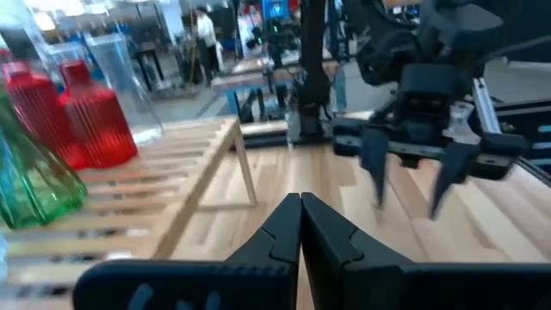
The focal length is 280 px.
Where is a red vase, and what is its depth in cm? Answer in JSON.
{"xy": [89, 99], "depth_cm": 30.9}
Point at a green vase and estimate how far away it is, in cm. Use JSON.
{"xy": [43, 189], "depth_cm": 24.7}
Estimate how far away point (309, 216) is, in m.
0.084
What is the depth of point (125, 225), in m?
0.230
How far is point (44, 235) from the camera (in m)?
0.234
